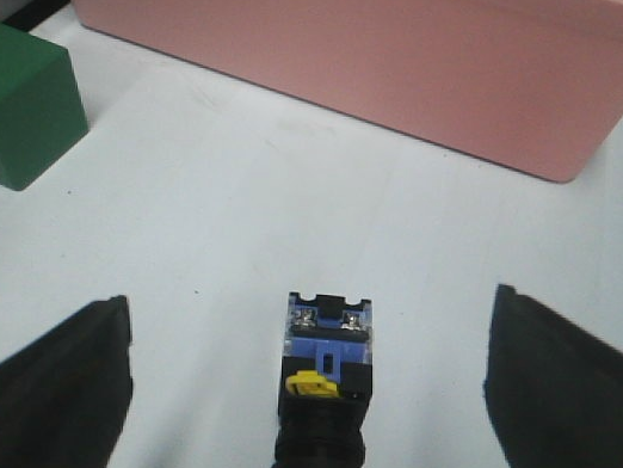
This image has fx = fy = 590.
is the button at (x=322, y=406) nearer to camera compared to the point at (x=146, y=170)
yep
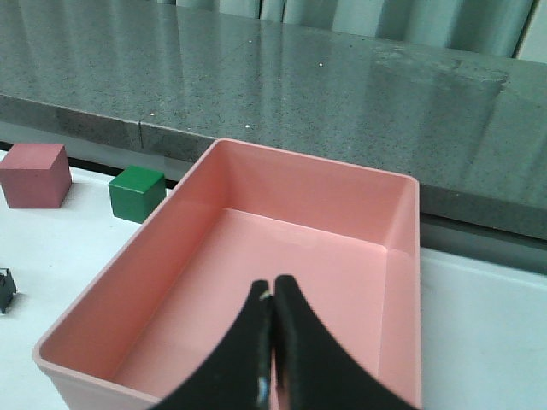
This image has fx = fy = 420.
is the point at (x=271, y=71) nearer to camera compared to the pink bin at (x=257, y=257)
nope
